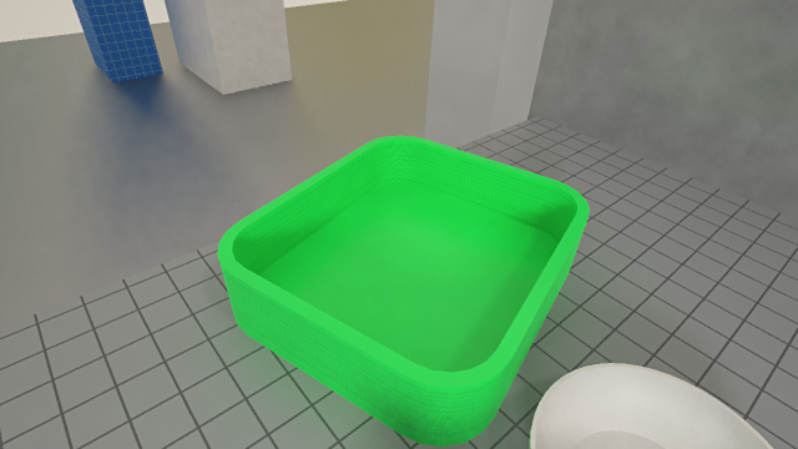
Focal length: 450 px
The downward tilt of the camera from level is 37°.
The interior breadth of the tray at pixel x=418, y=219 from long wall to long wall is 162 millimeters.
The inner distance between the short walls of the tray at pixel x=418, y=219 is 186 millimeters.
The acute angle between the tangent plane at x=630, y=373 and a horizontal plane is 80°.
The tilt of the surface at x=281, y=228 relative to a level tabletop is 90°.
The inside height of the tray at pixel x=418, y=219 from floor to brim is 41 millimeters.
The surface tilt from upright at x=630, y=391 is 32°.
